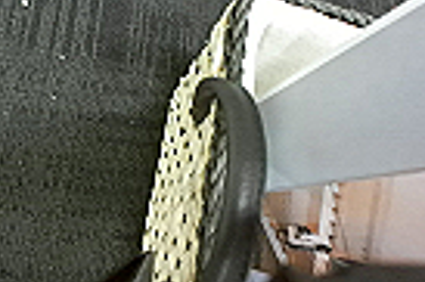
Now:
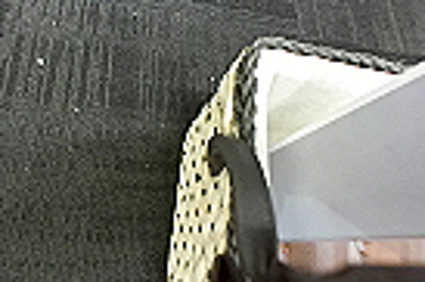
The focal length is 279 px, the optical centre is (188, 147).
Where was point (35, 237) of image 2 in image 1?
[14, 181]
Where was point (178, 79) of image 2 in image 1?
[169, 37]
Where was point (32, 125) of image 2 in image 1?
[14, 69]
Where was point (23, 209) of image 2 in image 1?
[1, 153]
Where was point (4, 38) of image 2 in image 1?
out of view
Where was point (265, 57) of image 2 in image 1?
[259, 2]
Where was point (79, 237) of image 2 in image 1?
[58, 185]
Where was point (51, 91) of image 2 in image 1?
[35, 35]
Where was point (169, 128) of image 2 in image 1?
[156, 86]
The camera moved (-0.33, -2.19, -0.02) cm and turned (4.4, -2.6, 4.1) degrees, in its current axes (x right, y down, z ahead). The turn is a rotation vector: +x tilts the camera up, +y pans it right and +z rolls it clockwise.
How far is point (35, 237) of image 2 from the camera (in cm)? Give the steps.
In image 1: (14, 181)
Lens distortion: small
Without the rotation = (14, 181) rotated by (-4.4, 2.6, -4.1) degrees = (32, 214)
Parallax in y = 214 - 237 = -23 px
Pixels from centre = 214 - 147 = 67 px
Depth = (focal length * move down - pixels from centre * move ahead) / parallax = (279 * (-2.19) - 67 * (-0.02)) / (-23) = (-611.01 - (-1.34)) / (-23) = -609.67 / (-23) = 26.5 cm
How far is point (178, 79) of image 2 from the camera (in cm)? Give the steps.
In image 1: (169, 37)
Lens distortion: small
Without the rotation = (169, 37) rotated by (-4.4, 2.6, -4.1) degrees = (175, 62)
Parallax in y = 62 - 79 = -17 px
Pixels from centre = 62 - 147 = -85 px
Depth = (focal length * move down - pixels from centre * move ahead) / parallax = (279 * (-2.19) - (-85) * (-0.02)) / (-17) = (-611.01 - 1.7) / (-17) = -612.71 / (-17) = 36.0 cm
